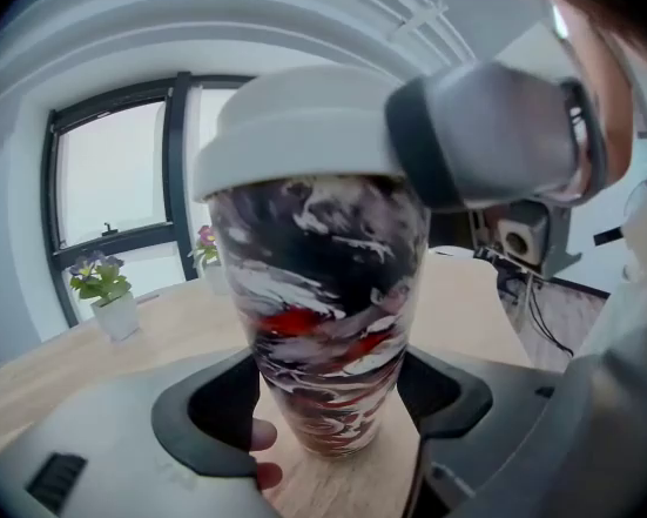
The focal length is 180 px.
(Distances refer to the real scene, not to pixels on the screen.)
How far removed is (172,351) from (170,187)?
2.913 feet

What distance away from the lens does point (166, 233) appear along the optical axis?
0.742 meters

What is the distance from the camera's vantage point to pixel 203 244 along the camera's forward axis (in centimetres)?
31.2

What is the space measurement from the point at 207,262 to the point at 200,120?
3.267 feet

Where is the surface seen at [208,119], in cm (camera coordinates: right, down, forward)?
(-65.3, -79.5, 75.1)

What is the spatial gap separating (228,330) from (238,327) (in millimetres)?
17

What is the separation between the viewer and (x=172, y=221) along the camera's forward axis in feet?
2.406

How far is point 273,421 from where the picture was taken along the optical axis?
114mm

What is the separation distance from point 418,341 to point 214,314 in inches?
13.00

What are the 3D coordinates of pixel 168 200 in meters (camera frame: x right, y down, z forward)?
(-0.771, -0.295, 0.699)

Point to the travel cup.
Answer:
[323,305]

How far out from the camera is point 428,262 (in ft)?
1.597

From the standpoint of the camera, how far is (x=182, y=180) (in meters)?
0.712

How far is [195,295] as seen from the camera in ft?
1.184

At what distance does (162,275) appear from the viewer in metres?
0.785
